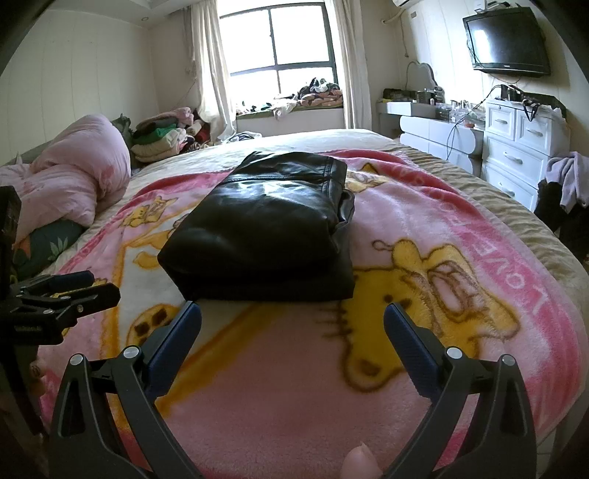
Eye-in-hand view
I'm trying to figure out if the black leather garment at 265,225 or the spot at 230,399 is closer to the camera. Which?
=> The spot at 230,399
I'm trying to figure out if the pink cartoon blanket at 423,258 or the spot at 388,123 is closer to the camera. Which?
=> The pink cartoon blanket at 423,258
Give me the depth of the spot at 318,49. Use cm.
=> 246.5 centimetres
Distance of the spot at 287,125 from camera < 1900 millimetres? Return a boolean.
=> False
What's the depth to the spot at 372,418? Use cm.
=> 11.2 centimetres
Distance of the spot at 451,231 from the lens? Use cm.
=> 28.5 centimetres
